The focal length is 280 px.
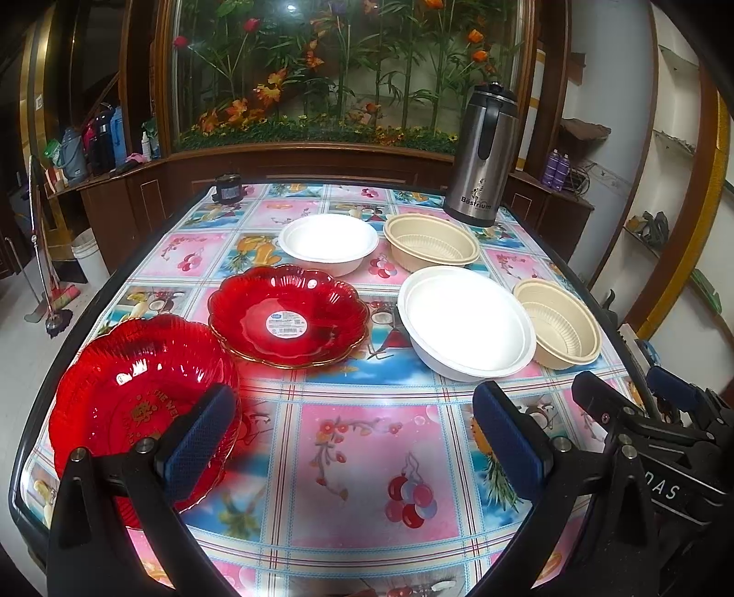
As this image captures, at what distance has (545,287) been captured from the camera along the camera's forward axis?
327mm

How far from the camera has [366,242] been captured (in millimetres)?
376

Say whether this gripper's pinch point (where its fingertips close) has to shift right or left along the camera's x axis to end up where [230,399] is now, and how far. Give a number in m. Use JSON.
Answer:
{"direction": "left", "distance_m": 0.049}

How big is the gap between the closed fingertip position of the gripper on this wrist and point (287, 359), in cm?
12.2

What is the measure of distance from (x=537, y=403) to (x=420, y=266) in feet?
0.732

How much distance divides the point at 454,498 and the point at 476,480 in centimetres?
2.5

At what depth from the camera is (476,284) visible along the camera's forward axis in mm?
309

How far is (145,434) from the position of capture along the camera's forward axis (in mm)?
179

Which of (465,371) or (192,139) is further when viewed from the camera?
(192,139)

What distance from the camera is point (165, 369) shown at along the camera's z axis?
0.743ft

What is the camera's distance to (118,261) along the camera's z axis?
125.7 centimetres

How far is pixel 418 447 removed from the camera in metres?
0.208

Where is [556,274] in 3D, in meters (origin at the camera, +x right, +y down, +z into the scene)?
(0.389, -0.050, 0.438)

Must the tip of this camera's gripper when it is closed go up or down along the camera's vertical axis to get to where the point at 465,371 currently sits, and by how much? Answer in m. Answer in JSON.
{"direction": "down", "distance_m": 0.022}

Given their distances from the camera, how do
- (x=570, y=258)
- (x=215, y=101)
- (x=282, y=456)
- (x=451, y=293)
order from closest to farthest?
1. (x=282, y=456)
2. (x=451, y=293)
3. (x=215, y=101)
4. (x=570, y=258)

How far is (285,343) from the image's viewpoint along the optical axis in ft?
0.894

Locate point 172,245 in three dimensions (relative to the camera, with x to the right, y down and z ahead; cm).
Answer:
(-31.0, -9.5, 41.1)

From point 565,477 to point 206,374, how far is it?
0.258 m

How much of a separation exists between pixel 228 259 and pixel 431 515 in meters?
0.397

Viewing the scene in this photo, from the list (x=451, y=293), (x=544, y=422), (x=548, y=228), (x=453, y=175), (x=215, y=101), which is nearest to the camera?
(x=544, y=422)

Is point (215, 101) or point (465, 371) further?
point (215, 101)

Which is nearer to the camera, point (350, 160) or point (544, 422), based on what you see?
point (544, 422)

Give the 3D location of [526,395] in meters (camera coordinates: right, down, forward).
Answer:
(0.184, 0.100, 0.247)

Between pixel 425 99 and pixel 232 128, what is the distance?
93.2cm

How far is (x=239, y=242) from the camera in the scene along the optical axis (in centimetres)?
42.3

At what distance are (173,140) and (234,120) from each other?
362 mm

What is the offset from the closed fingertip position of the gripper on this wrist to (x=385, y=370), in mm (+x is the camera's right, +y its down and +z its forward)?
(32, 33, 136)
